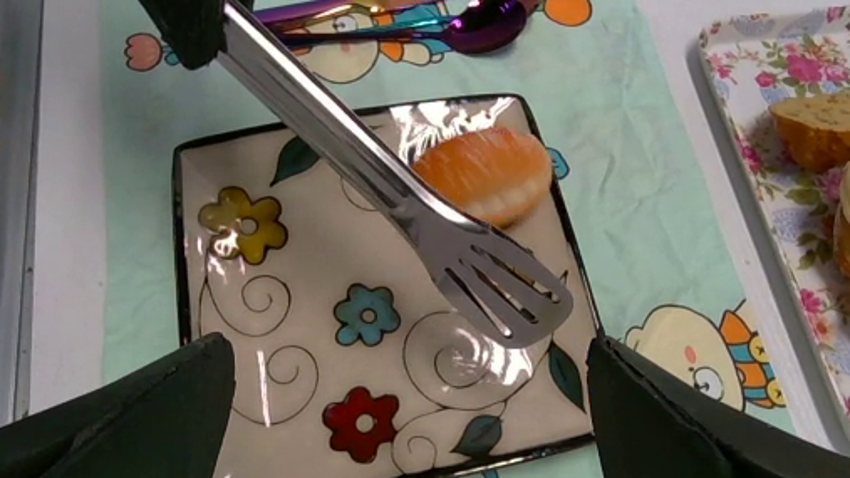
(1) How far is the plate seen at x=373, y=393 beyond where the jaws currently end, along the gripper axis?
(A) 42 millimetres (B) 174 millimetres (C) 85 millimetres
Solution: (C) 85 millimetres
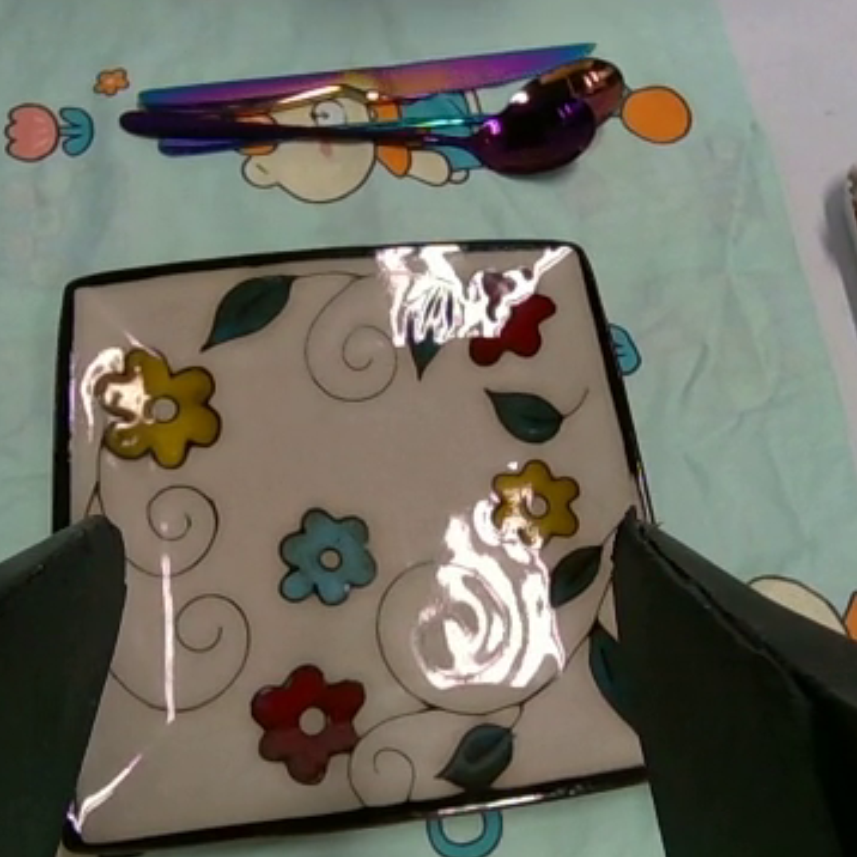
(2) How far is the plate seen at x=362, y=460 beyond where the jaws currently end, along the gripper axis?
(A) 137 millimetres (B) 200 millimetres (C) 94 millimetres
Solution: (A) 137 millimetres
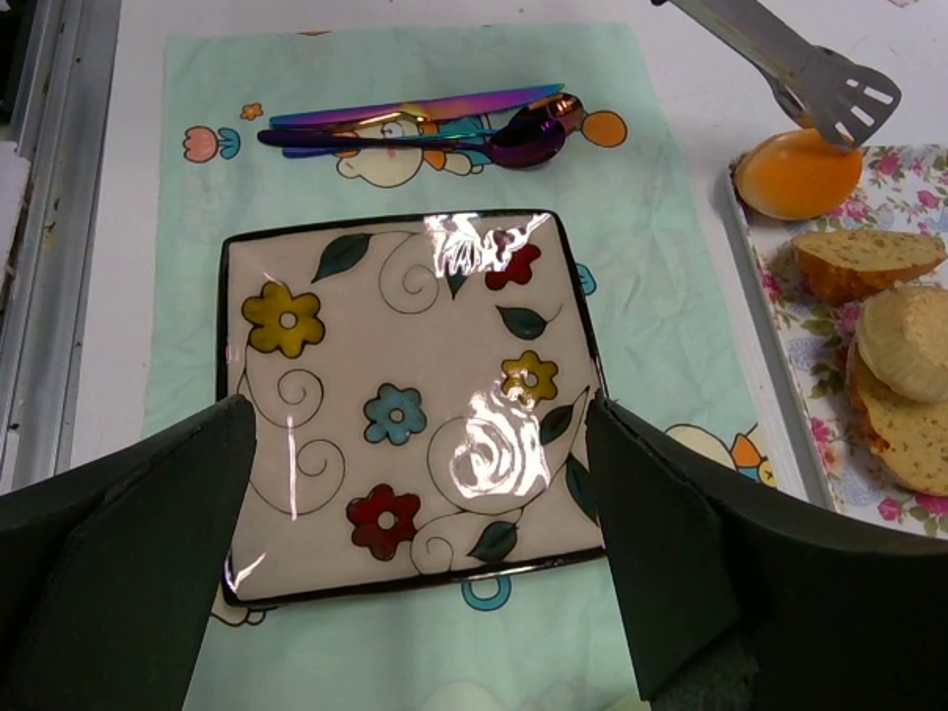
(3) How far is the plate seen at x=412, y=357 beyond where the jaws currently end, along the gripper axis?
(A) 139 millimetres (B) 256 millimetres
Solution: (A) 139 millimetres
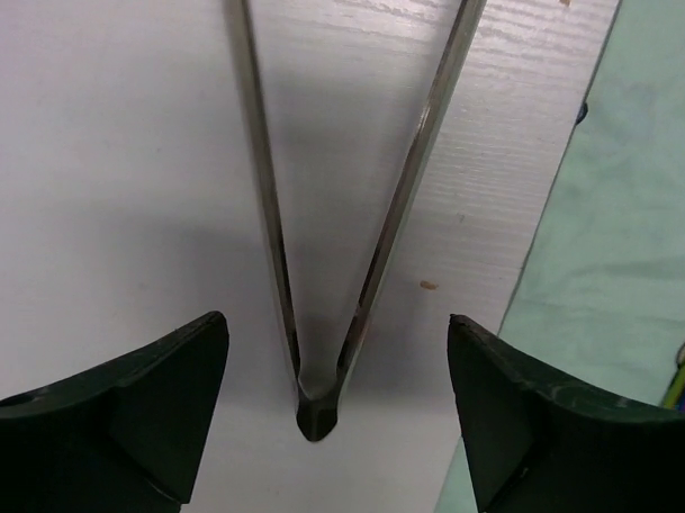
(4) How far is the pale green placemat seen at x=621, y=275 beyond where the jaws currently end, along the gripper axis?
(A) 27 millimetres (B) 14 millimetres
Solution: (A) 27 millimetres
